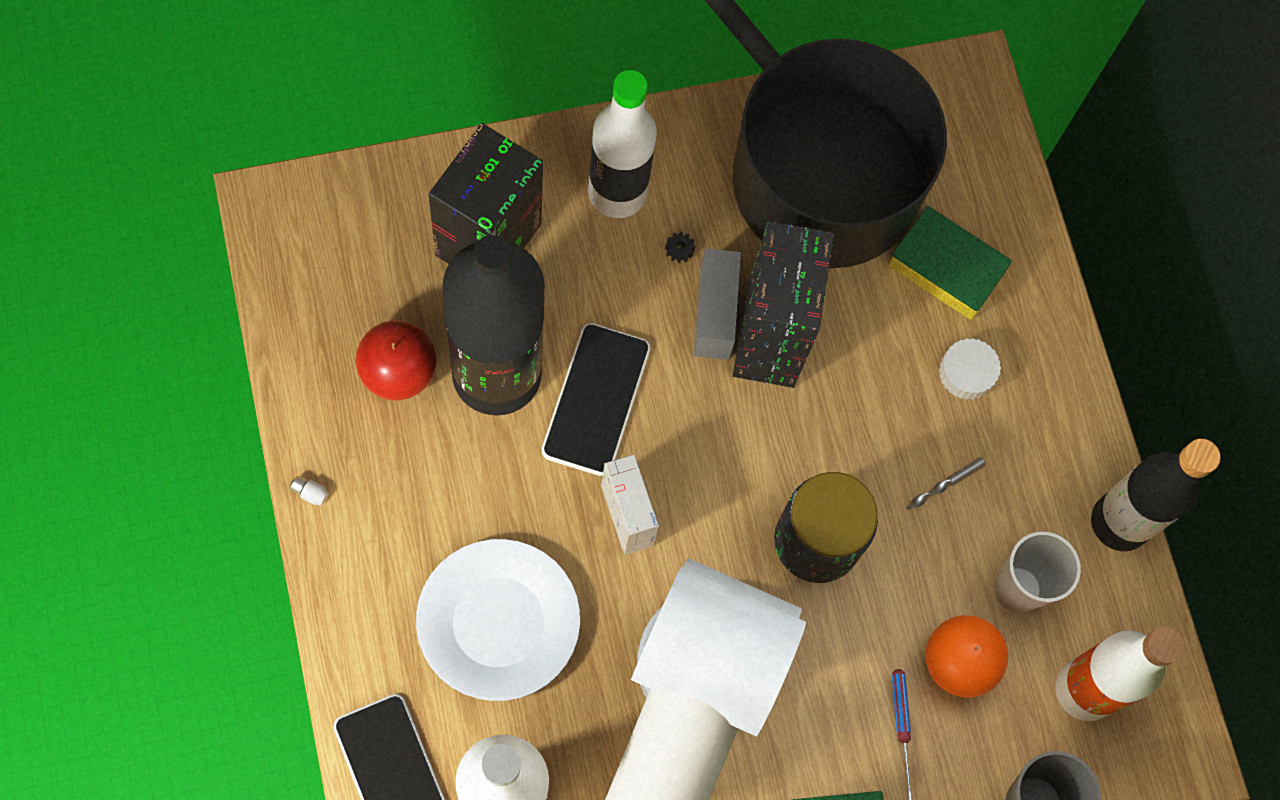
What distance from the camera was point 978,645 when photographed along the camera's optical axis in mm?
1716

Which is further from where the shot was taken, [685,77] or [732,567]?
[685,77]

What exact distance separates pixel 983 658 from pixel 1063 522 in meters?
0.192

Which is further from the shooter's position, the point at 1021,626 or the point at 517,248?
the point at 1021,626

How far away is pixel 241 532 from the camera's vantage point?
2410mm

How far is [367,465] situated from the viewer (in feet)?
5.923

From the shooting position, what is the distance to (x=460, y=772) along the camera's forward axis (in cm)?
153.2

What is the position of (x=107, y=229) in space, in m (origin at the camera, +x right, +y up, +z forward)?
(-0.715, 0.229, 2.525)

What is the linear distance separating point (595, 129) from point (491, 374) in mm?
257

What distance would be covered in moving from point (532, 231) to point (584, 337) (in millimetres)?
121

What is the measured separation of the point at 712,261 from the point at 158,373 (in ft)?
3.124

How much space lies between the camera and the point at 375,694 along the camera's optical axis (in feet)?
5.706

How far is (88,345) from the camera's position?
2474mm

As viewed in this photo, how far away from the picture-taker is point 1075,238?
93.35 inches

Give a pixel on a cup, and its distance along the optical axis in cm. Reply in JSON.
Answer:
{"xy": [1037, 573], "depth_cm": 179.8}

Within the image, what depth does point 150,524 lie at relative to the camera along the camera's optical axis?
2.406 meters

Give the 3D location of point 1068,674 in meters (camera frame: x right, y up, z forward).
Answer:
(0.396, -0.254, 1.740)
